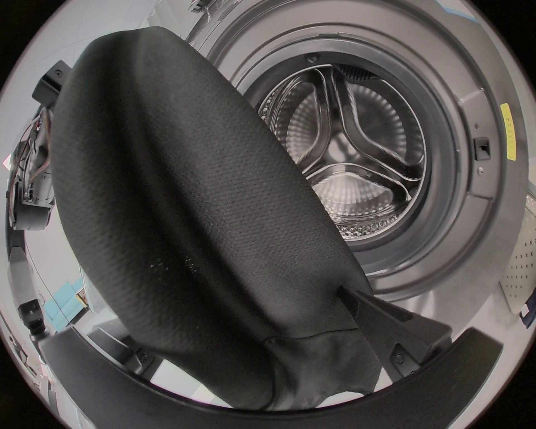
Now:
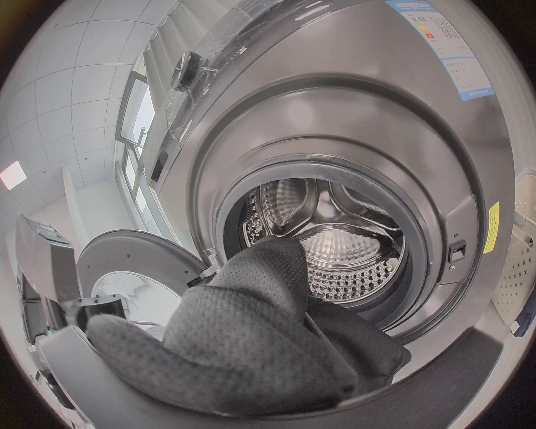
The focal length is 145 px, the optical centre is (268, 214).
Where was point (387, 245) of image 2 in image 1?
[401, 197]
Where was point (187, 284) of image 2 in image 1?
hidden
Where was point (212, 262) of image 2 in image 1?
hidden
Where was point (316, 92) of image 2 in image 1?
out of view
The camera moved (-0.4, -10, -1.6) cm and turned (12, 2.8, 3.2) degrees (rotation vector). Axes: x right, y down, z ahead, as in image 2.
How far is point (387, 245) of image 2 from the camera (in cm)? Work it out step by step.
Same point in image 1: (401, 197)
Lens distortion: too large to triangulate
Depth by eye ≈ 36.8 cm
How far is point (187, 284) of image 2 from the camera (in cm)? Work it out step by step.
Same point in image 1: hidden, so can't triangulate
Depth by eye ≈ 26.0 cm
